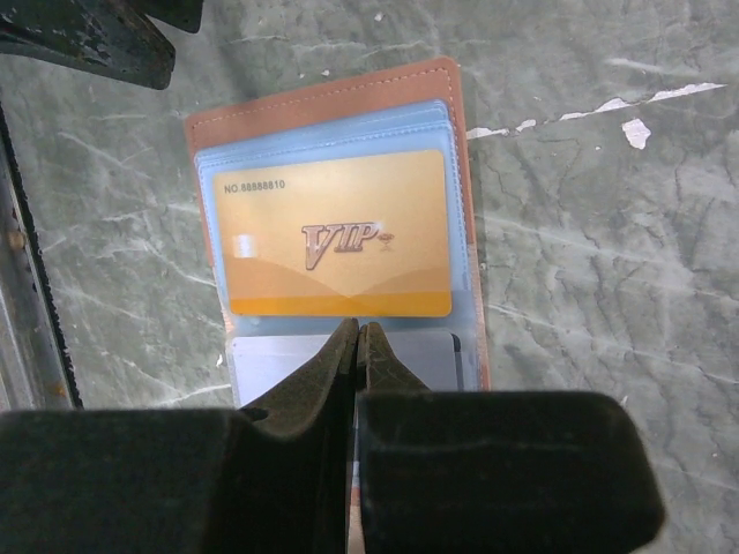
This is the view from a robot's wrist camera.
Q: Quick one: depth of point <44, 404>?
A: ~0.242 metres
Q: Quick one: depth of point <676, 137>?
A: ~0.130 metres
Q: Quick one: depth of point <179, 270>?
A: ~0.193 metres
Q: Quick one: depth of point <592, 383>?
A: ~0.150 metres
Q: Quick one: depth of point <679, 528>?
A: ~0.150 metres
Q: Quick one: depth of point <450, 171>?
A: ~0.141 metres
